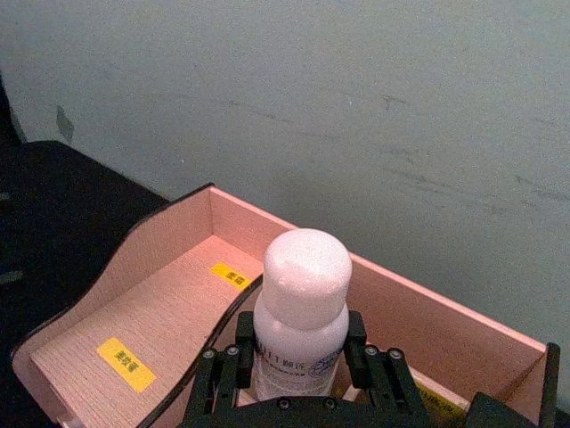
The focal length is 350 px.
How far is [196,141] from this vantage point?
0.452 m

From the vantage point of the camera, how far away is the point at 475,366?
223 mm

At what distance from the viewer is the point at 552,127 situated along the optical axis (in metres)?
0.225

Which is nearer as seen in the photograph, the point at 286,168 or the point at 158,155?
the point at 286,168

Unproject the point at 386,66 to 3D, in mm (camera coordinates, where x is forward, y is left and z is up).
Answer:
(269, -80, 114)

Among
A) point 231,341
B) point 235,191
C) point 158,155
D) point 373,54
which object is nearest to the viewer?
point 231,341

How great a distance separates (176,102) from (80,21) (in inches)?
7.71

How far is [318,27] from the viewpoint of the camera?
0.286 metres

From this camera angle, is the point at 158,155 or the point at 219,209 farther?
the point at 158,155

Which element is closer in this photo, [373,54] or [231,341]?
[231,341]

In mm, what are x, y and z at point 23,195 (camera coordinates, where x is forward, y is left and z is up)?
(544, 406, 29)

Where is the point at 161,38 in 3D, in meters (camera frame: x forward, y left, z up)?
(0.401, 0.140, 0.202)

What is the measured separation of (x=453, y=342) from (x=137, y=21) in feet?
1.509

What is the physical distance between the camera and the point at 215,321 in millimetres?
264

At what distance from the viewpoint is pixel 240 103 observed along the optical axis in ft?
1.239

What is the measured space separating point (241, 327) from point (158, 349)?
0.126m

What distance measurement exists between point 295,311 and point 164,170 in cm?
45.5

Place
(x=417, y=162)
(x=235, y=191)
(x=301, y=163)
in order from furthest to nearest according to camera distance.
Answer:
(x=235, y=191) > (x=301, y=163) > (x=417, y=162)

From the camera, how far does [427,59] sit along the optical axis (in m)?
0.250

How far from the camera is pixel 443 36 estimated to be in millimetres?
238

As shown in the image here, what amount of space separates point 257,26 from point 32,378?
0.334 metres

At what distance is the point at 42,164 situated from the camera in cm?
62.5

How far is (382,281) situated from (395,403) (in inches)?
5.01
